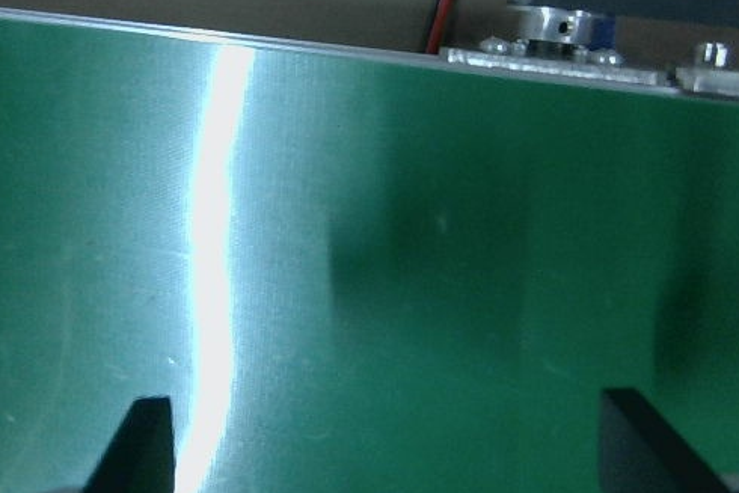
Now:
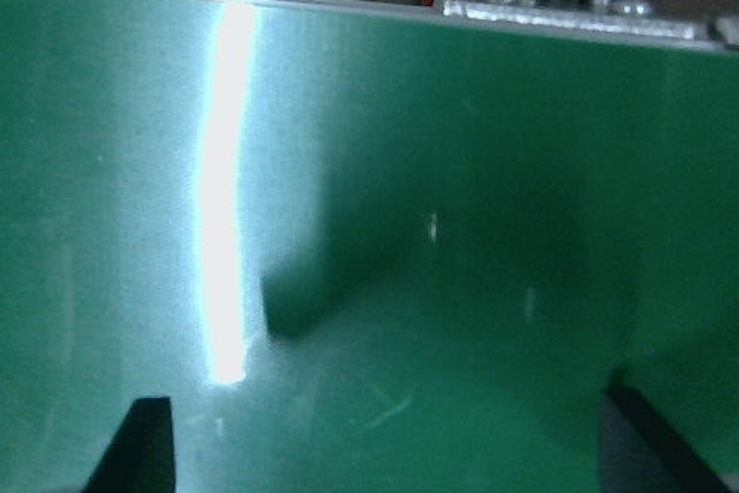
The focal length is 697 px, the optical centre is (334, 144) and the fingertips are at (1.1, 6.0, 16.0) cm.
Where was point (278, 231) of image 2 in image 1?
[273, 240]
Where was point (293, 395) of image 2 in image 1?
[289, 388]
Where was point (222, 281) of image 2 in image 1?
[219, 284]
